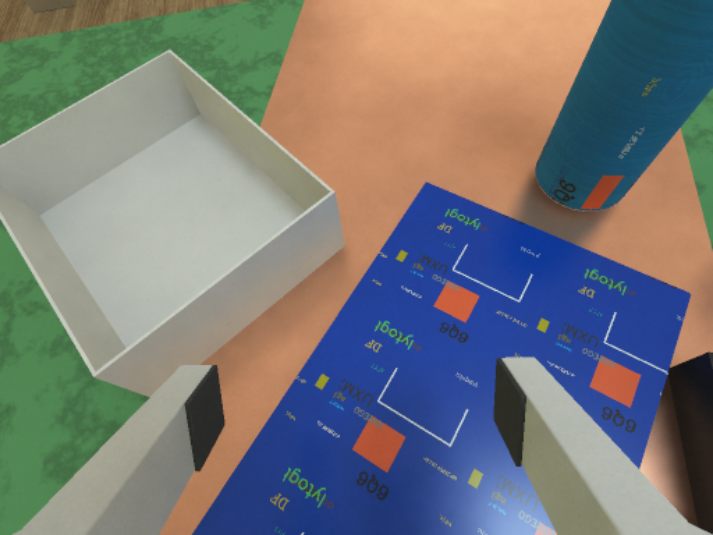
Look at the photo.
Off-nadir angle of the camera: 28 deg
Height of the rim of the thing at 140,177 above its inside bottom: 0.050 m
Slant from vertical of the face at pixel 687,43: 0 deg
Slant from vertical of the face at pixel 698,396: 0 deg
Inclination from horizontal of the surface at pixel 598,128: 90 deg
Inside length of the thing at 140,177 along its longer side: 0.157 m
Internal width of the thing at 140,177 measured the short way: 0.127 m
